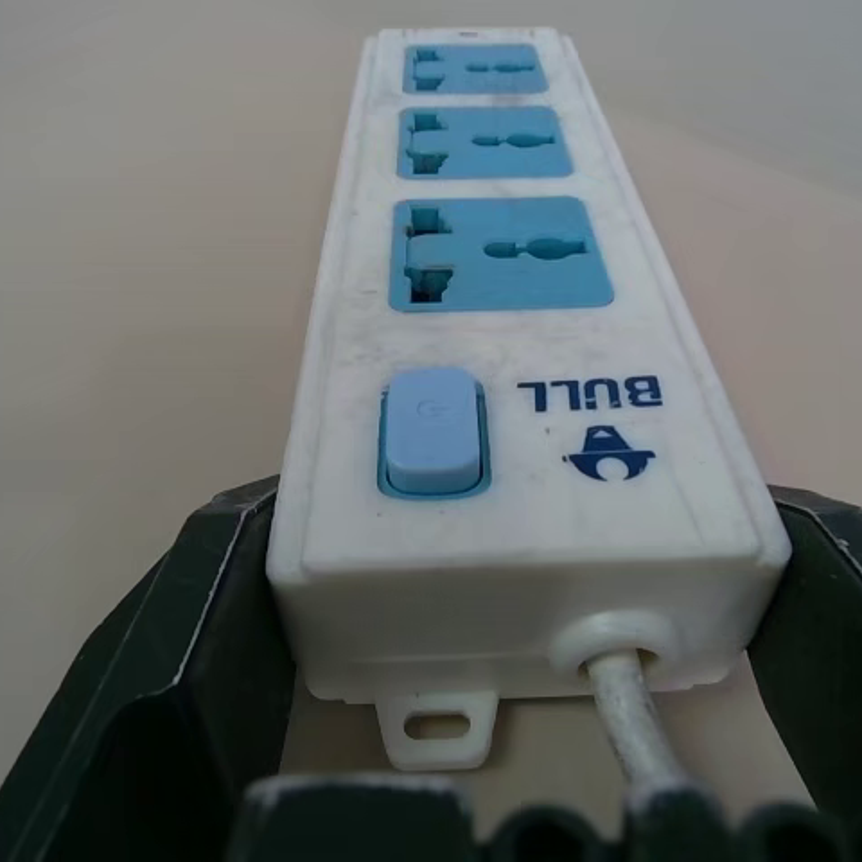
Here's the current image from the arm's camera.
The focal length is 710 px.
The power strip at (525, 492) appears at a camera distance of 7.6 cm.
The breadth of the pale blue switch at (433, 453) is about 1.0 cm.
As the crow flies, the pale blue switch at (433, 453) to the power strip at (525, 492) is 1.1 cm.
